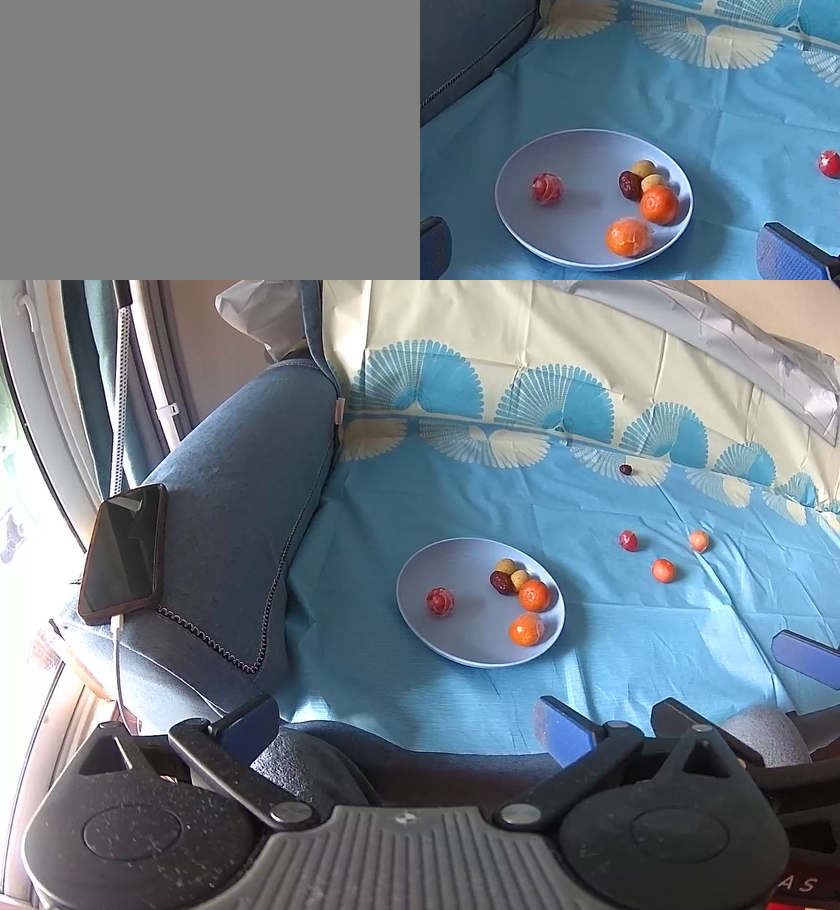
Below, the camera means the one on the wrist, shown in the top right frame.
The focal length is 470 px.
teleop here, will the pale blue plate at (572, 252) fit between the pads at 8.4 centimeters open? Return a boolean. false
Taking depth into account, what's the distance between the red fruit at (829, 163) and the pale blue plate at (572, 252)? 31.9 centimeters
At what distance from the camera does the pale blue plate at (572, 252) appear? 41.5 centimeters
